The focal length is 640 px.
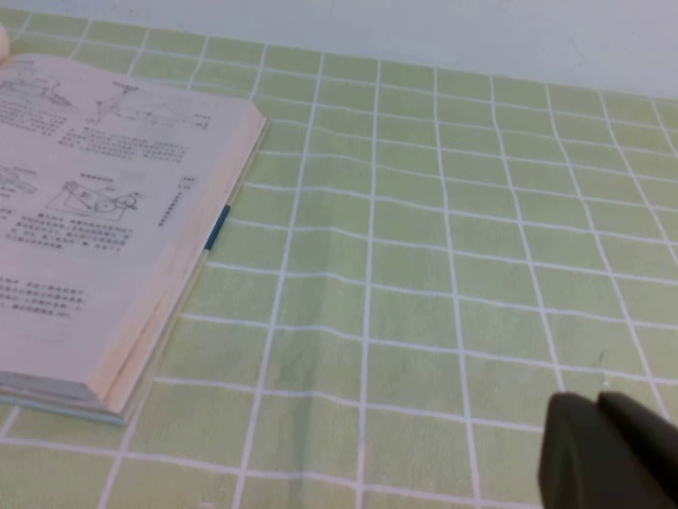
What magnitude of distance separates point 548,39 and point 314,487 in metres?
0.448

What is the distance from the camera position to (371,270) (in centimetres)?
35.9

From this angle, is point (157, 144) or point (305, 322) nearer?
point (305, 322)

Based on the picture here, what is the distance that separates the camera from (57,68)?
0.445 meters

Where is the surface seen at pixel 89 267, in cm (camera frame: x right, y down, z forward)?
(-11.9, 0.0, 31.0)

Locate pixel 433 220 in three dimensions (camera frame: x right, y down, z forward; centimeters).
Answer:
(6.1, -3.0, 40.2)

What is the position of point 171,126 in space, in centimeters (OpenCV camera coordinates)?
(-10.7, -9.2, 41.8)

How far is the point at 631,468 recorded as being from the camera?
0.090 meters

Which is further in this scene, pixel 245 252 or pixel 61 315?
pixel 245 252

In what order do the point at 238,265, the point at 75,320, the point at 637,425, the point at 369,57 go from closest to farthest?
the point at 637,425 → the point at 75,320 → the point at 238,265 → the point at 369,57

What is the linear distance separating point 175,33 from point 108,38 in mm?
55

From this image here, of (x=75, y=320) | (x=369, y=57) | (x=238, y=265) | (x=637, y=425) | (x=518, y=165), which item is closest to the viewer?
(x=637, y=425)

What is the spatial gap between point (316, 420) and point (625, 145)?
1.197ft

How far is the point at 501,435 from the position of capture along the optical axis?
0.289 meters

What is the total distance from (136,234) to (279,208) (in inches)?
3.59

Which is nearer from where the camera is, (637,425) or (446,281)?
(637,425)

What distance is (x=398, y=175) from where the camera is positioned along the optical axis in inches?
17.10

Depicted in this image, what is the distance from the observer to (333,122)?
0.475 m

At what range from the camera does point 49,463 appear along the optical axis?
0.251 m

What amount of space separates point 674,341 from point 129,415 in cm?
28.1

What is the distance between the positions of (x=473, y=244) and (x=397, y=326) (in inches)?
3.54

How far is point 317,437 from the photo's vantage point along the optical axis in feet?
0.903

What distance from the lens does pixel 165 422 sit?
0.888 feet
